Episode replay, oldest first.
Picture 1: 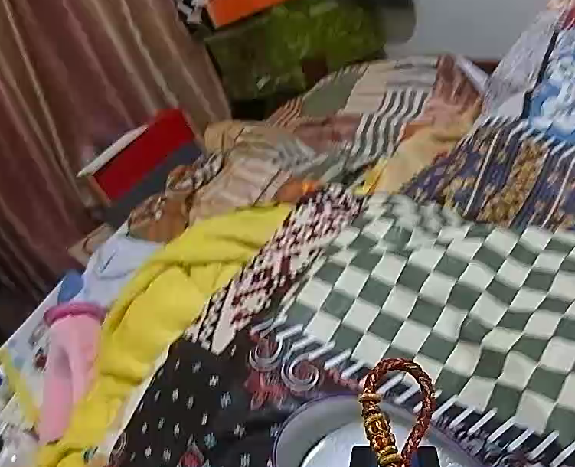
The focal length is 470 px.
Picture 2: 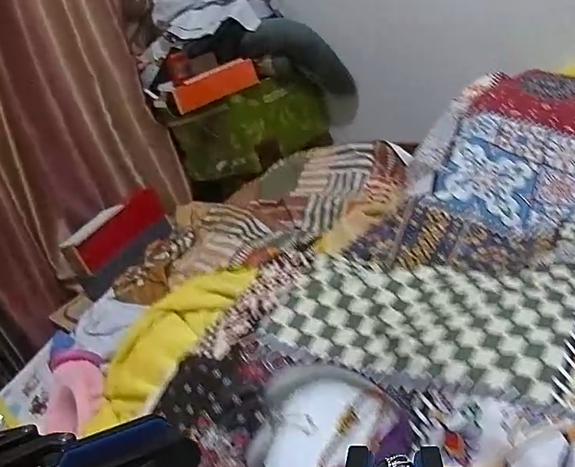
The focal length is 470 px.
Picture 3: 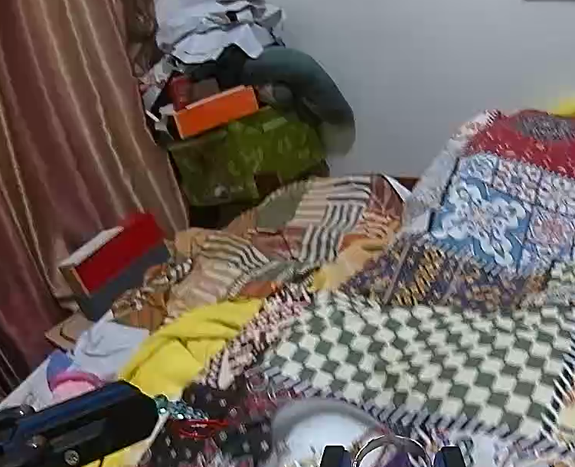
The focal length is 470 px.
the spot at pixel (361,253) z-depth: 70.2 centimeters
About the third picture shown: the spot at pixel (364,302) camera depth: 48.3 centimeters
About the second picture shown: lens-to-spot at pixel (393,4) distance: 147.3 centimeters
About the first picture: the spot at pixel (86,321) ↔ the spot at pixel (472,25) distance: 140.2 centimeters
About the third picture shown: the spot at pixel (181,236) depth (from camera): 113.4 centimeters
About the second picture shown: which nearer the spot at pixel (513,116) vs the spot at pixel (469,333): the spot at pixel (469,333)
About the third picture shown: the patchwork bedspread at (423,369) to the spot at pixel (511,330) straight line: 7.9 centimeters
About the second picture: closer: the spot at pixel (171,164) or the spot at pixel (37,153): the spot at pixel (37,153)
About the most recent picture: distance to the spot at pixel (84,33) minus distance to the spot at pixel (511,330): 132.6 centimeters
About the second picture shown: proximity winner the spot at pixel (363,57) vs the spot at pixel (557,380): the spot at pixel (557,380)
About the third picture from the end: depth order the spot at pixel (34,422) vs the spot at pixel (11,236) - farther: the spot at pixel (11,236)
